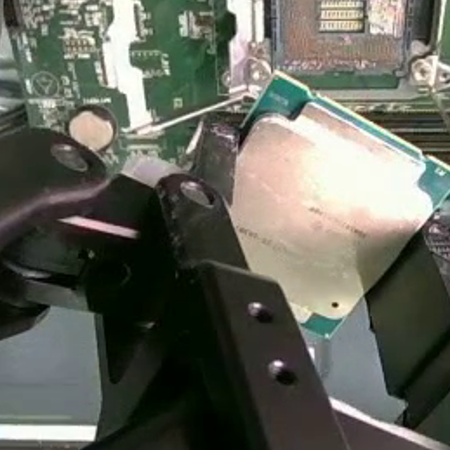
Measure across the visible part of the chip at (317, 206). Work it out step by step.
Physical size ≈ 4.3 cm
Endpoints: (236, 151), (394, 259)
Size in pixels = √((394 - 236)² + (259 - 151)²) = 191 px
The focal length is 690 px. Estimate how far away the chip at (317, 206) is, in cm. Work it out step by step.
Distance from the camera = focal length · physical size / size in pixels = 690 · 4.3 / 191 = 15.5 cm
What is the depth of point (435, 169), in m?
0.142
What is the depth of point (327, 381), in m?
0.246
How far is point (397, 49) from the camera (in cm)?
29.3
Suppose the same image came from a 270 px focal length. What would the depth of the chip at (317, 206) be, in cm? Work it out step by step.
Distance from the camera = focal length · physical size / size in pixels = 270 · 4.3 / 191 = 6.1 cm
